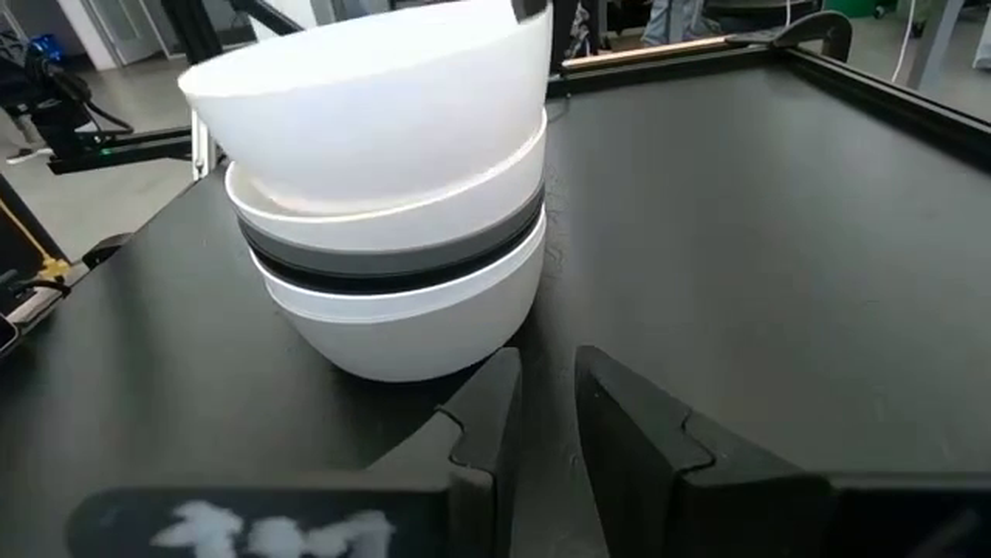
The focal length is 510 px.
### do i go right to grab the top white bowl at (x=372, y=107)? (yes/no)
no

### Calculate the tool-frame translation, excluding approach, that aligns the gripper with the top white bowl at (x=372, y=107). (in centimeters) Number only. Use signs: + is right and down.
(-5.0, -5.2)

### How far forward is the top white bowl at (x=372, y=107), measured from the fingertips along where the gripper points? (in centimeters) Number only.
6.9

